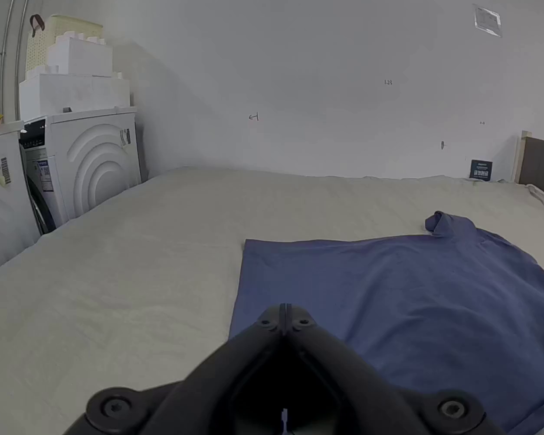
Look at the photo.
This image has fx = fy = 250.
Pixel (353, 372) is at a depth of 63 mm.
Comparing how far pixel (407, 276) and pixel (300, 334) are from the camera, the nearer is pixel (300, 334).
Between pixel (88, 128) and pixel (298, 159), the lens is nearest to pixel (88, 128).
